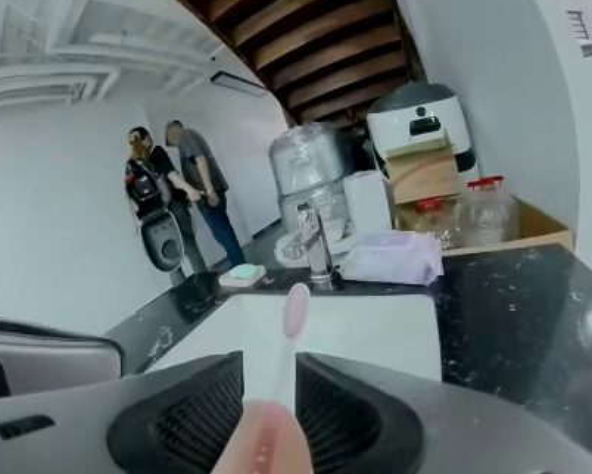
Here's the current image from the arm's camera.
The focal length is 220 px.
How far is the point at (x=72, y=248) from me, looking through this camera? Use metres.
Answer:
It's roughly 1.37 m from the lens.
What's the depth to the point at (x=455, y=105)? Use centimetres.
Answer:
Close to 99 cm.
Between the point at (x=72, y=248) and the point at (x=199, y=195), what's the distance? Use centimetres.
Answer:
About 127 cm apart.
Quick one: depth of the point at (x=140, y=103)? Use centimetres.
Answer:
Estimated at 193 cm.
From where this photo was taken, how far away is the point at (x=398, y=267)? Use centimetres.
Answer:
It's about 37 cm away.
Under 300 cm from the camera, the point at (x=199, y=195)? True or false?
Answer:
true
